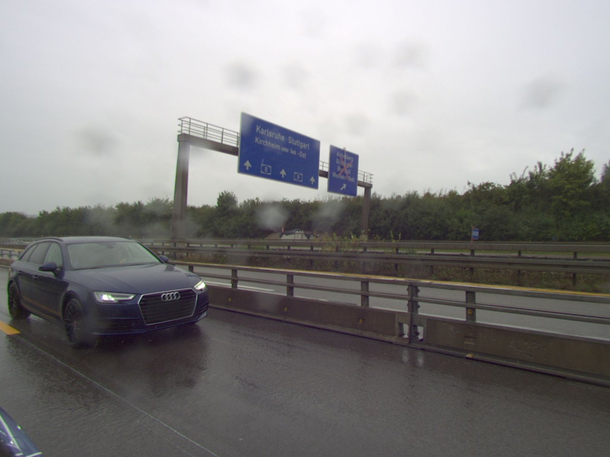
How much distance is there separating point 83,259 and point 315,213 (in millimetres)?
42480

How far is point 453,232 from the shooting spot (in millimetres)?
36038

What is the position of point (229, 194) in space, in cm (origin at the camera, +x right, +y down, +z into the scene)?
(-1227, -531, 6295)

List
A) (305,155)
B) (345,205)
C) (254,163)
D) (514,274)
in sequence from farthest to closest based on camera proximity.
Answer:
1. (345,205)
2. (305,155)
3. (254,163)
4. (514,274)

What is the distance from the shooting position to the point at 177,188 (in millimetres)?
24804

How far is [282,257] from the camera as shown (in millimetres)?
17034

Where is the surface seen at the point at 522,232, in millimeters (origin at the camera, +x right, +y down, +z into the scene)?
(18554, 308, 32940)

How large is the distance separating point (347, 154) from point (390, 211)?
833 cm

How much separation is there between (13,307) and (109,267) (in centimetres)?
306

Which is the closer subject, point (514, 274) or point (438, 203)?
point (514, 274)

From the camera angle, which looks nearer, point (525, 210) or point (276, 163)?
point (276, 163)

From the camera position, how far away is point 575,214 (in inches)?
1252

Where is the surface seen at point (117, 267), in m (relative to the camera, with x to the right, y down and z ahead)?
(-2.95, 0.59, 6.17)

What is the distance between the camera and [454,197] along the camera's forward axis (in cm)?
3930

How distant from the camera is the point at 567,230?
102 feet

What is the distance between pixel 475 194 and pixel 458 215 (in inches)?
124

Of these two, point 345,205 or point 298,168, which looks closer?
point 298,168

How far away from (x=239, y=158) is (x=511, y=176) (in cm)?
2642

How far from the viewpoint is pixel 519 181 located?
117 ft

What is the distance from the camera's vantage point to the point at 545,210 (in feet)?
109

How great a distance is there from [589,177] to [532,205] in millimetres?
4759

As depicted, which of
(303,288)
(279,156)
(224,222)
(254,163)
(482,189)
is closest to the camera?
(303,288)

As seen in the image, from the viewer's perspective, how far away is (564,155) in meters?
33.0
